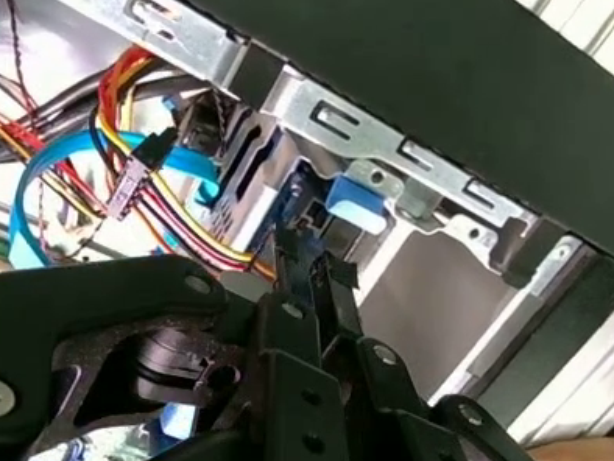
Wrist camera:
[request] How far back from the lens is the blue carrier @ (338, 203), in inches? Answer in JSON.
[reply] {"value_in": 6.6}
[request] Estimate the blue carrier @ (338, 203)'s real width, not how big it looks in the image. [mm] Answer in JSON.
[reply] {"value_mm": 11}
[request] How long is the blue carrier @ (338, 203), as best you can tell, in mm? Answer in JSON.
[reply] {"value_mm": 18}
